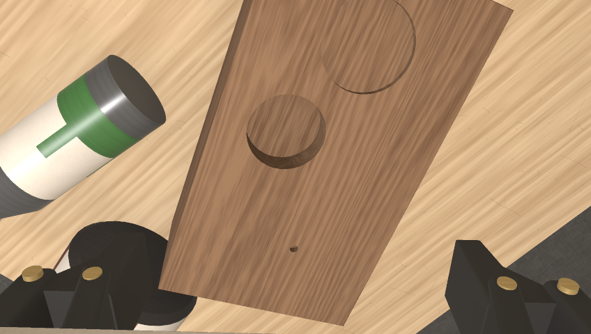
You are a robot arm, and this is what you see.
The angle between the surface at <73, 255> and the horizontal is 74°.
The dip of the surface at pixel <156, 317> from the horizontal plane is 51°.
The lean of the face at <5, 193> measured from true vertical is 88°.
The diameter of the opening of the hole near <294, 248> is 0.5 cm.
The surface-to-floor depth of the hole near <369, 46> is 0.3 cm.
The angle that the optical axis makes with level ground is 64°.
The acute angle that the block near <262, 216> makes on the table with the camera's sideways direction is 69°.
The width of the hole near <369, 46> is 4.6 cm.
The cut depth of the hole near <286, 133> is 1.5 cm.
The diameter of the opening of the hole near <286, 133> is 4.0 cm.
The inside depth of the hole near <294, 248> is 0.4 cm.
